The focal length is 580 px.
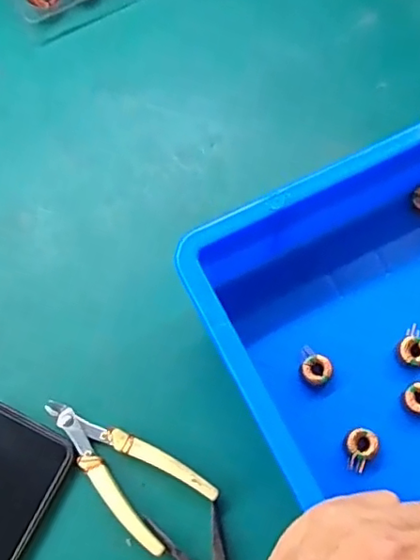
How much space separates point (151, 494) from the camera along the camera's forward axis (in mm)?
369

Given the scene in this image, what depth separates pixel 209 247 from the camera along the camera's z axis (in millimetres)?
355

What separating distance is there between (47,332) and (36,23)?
0.25 m

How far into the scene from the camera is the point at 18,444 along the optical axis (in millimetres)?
373

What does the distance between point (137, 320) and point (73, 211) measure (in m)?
0.10

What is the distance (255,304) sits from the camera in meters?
0.41

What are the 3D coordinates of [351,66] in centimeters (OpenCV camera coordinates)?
(11.1, -16.6, 48.5)

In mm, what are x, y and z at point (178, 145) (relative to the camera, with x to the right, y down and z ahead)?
(-26, -101, 459)

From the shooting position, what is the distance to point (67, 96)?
47.2cm

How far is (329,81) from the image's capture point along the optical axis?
1.582 feet

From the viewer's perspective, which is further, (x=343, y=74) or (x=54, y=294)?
(x=343, y=74)

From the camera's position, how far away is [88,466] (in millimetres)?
369

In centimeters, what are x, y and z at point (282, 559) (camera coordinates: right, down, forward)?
(3.7, 14.4, 28.7)

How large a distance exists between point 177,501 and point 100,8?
0.39 metres

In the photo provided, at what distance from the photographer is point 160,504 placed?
366 mm

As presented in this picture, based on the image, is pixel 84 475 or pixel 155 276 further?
pixel 155 276

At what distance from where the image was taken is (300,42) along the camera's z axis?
494 millimetres

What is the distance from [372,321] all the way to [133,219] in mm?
188

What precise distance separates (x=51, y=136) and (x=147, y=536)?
1.001 ft

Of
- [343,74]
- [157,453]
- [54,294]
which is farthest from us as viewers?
[343,74]

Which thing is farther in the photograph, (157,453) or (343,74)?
(343,74)

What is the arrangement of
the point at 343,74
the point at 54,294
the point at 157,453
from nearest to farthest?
the point at 157,453 → the point at 54,294 → the point at 343,74

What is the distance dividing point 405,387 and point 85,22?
0.38m
